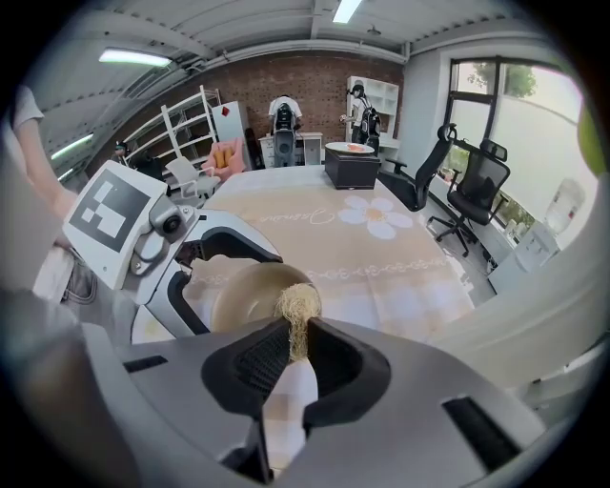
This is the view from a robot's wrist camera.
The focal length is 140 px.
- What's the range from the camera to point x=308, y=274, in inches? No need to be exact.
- 9 inches
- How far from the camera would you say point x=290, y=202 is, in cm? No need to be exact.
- 37 centimeters
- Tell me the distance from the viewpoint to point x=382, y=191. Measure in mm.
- 387 millimeters
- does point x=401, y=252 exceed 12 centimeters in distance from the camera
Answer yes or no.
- Yes
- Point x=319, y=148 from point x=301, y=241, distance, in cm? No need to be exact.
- 296 centimeters
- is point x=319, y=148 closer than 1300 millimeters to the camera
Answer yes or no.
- No
